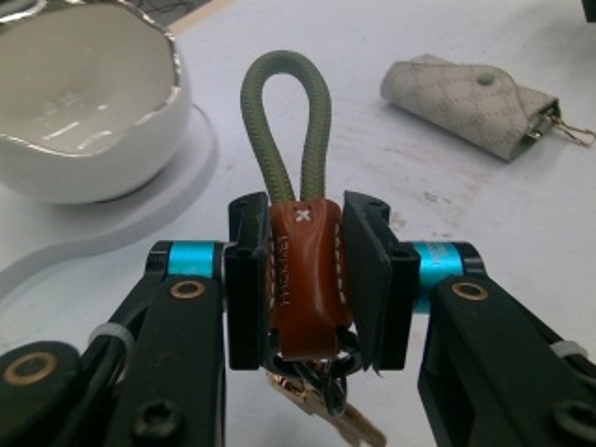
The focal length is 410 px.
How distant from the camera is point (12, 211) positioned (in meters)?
0.26

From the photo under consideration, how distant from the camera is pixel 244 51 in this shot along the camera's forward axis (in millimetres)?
410

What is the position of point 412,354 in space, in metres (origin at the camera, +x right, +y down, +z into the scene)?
(0.052, 0.061, 0.191)

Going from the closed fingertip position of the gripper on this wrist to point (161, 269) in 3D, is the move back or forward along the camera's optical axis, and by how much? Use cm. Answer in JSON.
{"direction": "back", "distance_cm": 2.7}

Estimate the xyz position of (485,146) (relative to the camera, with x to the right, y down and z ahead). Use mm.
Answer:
(120, -50, 269)

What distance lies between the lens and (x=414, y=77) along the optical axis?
0.965 ft

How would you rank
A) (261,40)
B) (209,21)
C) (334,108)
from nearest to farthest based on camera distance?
(334,108) → (261,40) → (209,21)

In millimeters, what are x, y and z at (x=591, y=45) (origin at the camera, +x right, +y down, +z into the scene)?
(247, -151, 358)

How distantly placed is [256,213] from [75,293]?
0.18 m

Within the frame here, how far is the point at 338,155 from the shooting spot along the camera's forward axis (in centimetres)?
28.9

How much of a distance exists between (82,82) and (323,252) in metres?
0.28

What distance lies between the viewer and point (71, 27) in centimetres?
25.3

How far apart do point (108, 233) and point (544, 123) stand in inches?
11.20

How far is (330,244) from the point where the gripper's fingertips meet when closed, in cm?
1.3

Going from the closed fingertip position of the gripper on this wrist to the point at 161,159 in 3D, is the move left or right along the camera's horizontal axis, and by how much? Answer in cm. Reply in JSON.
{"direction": "left", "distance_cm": 8.5}

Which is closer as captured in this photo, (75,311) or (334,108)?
(75,311)

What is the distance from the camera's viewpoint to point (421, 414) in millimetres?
173

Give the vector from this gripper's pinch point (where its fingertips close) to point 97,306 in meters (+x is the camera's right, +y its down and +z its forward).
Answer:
(-0.115, 0.040, 0.107)

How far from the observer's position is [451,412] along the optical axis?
7.3 cm

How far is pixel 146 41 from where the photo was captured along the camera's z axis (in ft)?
0.84

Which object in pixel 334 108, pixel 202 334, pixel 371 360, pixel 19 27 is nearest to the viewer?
pixel 202 334

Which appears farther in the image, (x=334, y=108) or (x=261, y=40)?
(x=261, y=40)

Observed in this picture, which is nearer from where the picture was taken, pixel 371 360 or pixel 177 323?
pixel 177 323

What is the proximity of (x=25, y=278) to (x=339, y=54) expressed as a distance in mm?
320

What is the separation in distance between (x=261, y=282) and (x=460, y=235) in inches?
7.11

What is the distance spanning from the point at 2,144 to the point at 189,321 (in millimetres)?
185

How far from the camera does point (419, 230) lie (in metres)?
0.24
